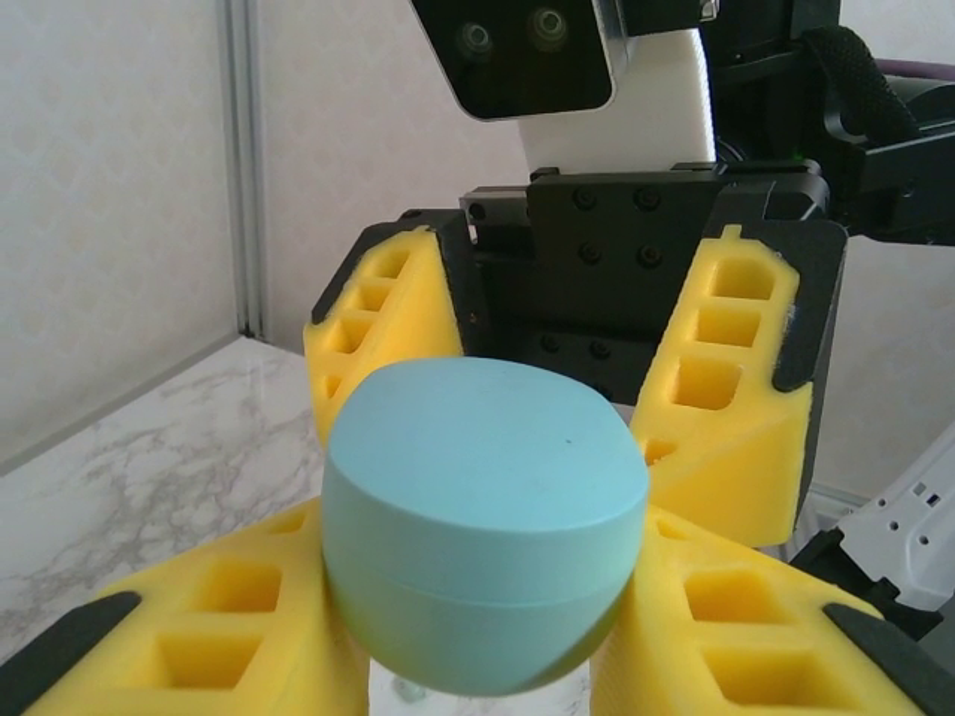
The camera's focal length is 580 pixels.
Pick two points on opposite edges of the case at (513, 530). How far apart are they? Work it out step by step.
Actual size ≈ 3.6 cm
Endpoints: (322, 512), (640, 543)
Apparent size = √((640 − 322)² + (543 − 512)²) = 320 px
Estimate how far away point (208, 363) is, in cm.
78.4
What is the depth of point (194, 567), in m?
0.066
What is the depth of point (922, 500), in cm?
38.0
